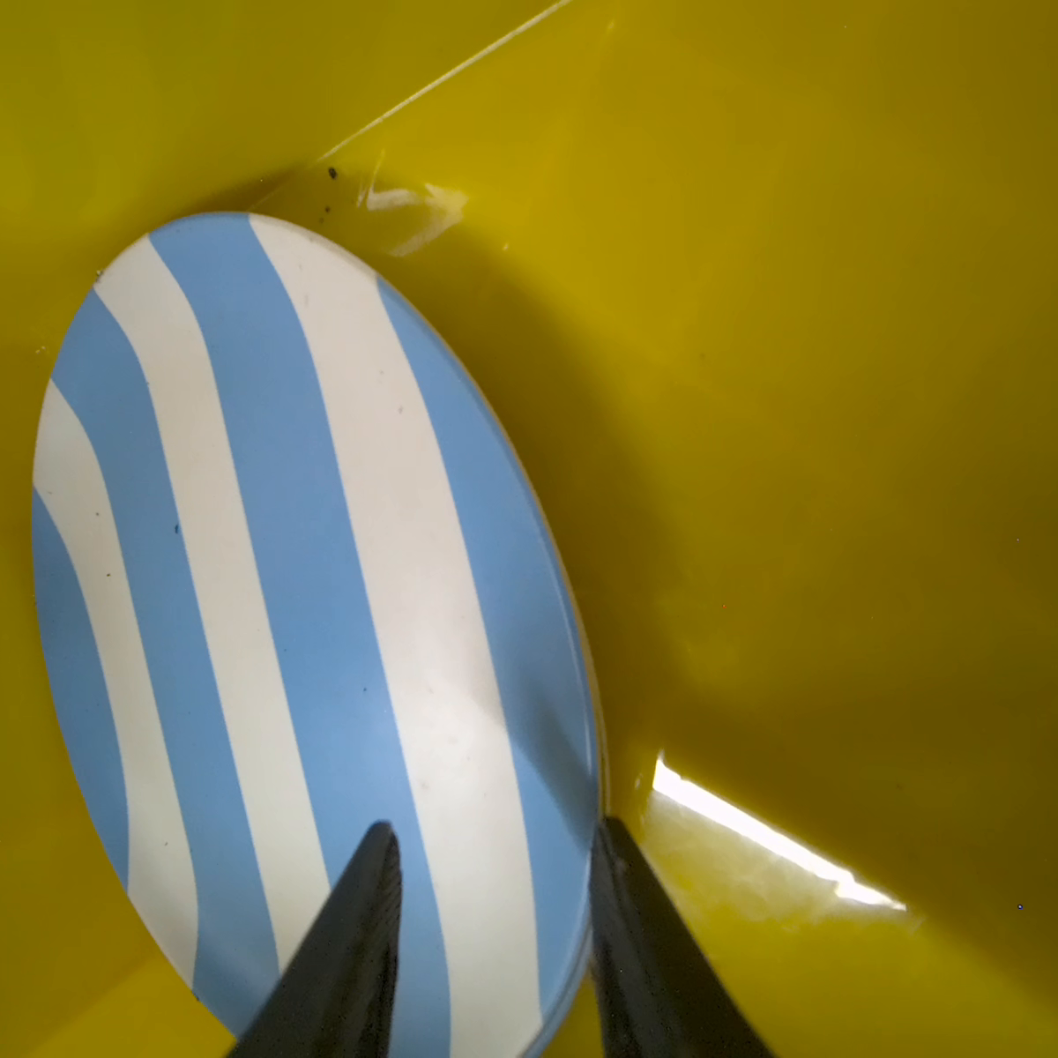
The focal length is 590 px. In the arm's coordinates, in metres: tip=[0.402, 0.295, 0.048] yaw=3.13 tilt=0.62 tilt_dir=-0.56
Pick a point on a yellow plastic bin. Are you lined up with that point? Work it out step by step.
Yellow plastic bin: at (966, 459)
Going straight down, the gripper lands at: (537, 794)
Offset right in the image ≈ 0.059 m
Offset up in the image ≈ 0.059 m
Image right, in the arm's axes = (cos(yaw), sin(yaw)) = (cos(3.13), sin(3.13)) = (-1.000, 0.012)
Image up, in the arm's axes = (-sin(yaw), cos(yaw)) = (-0.012, -1.000)
Move = offset right * image right + offset up * image up = 0.059 * (-1.000, 0.012) + 0.059 * (-0.012, -1.000) = (-0.060, -0.058) m
New position = tip + move = (0.402, 0.295) + (-0.060, -0.058) = (0.342, 0.237) m
Length of the move = sqrt((-0.060)^2 + (-0.058)^2) = 0.083 m
Lined up (within 0.02 m)? 0.083 >= 0.02, so no
